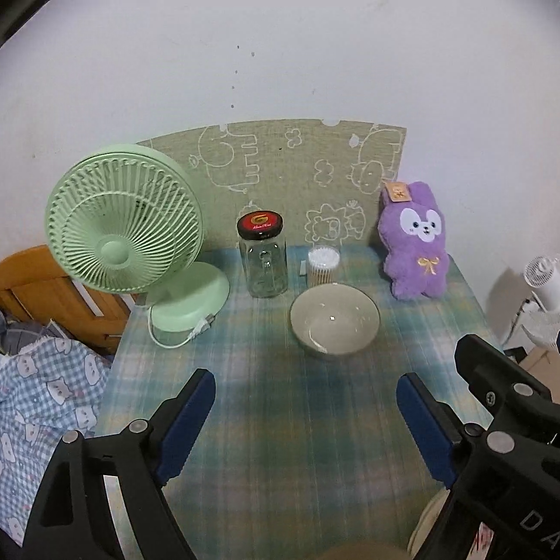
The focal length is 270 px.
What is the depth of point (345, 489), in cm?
26.3
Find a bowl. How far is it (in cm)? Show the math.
Location: (334, 319)
Edge pixels: (291, 325), (379, 314)
Apparent size = √((379 - 291)² + (325 - 314)²) = 89 px
Actual size ≈ 12.4 cm
Distance = focal length × actual size / apparent size = 270 × 12.4 / 89 = 37.6 cm
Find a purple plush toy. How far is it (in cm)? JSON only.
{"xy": [410, 228], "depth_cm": 42.9}
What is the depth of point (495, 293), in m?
0.725
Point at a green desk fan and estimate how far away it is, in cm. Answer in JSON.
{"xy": [123, 216], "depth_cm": 22.0}
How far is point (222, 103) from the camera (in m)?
0.331
